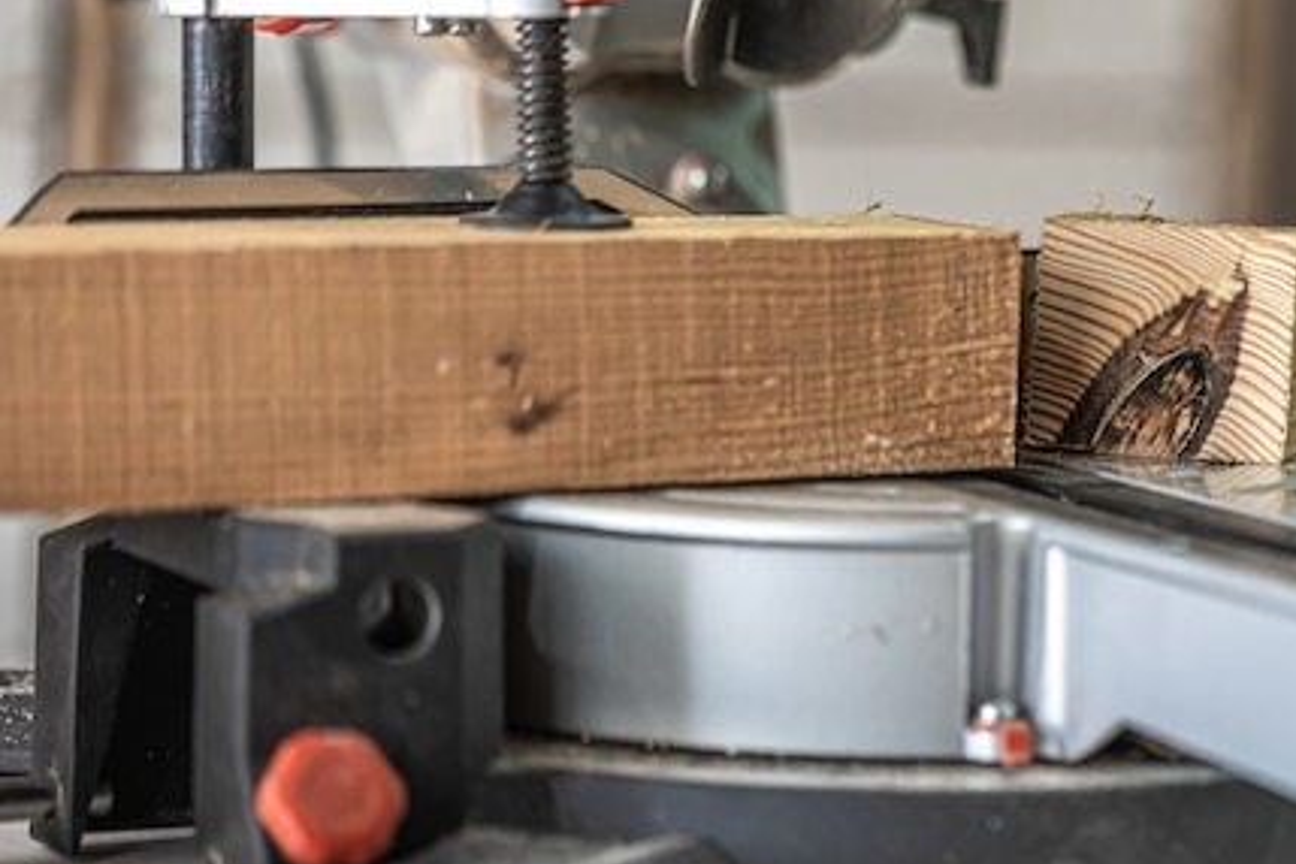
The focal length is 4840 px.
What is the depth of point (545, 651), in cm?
119.4
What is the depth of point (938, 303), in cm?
124.3
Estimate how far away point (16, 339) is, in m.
1.152
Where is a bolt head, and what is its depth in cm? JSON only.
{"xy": [330, 802], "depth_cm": 113.5}
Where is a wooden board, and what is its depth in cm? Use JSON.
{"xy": [1173, 339], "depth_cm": 128.8}
